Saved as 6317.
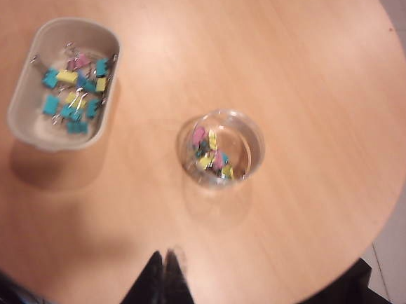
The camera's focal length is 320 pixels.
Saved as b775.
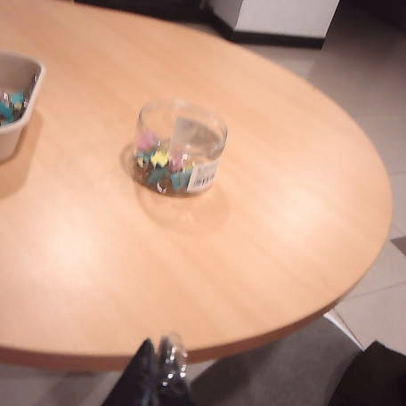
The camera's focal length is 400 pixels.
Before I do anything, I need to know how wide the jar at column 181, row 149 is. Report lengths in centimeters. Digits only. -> 9.2
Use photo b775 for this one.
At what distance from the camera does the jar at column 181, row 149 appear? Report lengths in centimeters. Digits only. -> 41.8
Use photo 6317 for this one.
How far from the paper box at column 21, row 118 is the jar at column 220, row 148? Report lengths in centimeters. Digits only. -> 26.8
